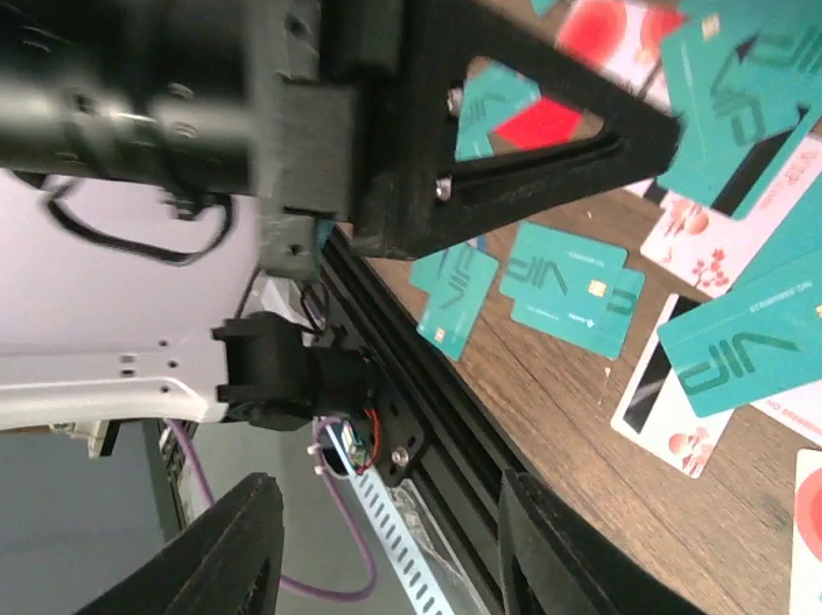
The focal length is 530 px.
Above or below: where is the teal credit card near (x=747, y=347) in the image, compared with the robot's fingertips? above
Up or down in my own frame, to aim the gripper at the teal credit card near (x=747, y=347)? down
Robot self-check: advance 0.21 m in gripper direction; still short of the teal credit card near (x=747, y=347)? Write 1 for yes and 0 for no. 0
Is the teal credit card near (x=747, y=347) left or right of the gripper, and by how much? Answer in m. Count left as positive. -0.178
